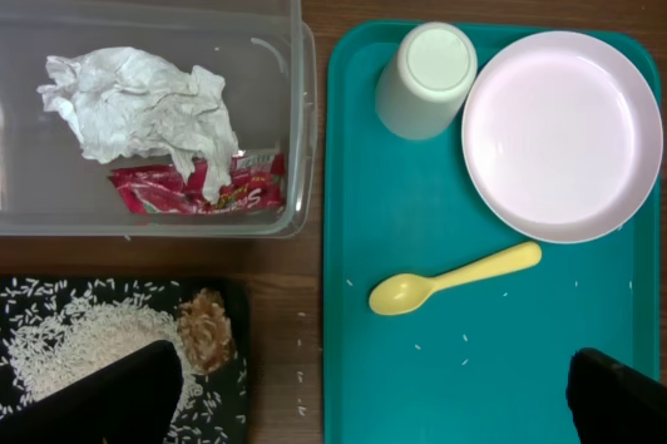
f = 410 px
- What side-to-side motion aligns the claw with the yellow spoon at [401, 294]?
[a] 22 millimetres to the right
[b] 22 millimetres to the left
- a
- Please report the left/right offset of the plate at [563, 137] from the gripper.
[a] 173 millimetres to the right
[b] 173 millimetres to the left
- a
- Distance the end effector must still advance to come level with the white cup?
[a] 345 millimetres
[b] 224 millimetres
- b
- quick one: wrist camera frame, up or down for the fingers to point at the white cup
[a] down
[b] up
- b
- Which way should the end effector shift to line up with the white cup, left or right?
[a] left
[b] right
- b
- Ignoring left-right and up-down, how far ahead of the fingers along the gripper's pointing direction is the yellow spoon?
[a] 132 millimetres
[b] 215 millimetres
- b
